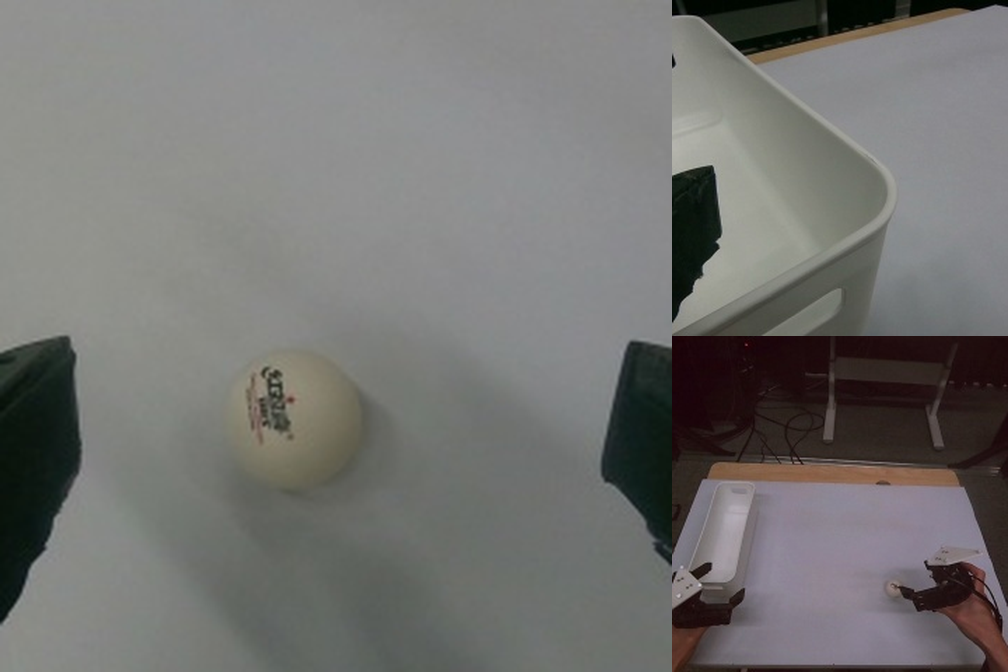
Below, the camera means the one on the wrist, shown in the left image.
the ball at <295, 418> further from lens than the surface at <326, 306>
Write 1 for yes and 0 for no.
0
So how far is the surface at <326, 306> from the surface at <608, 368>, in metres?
0.097m
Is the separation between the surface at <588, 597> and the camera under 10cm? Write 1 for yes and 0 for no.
0
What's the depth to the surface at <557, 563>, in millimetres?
186mm
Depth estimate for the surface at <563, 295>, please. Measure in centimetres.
22.7cm
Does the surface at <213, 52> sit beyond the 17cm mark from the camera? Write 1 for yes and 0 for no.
1
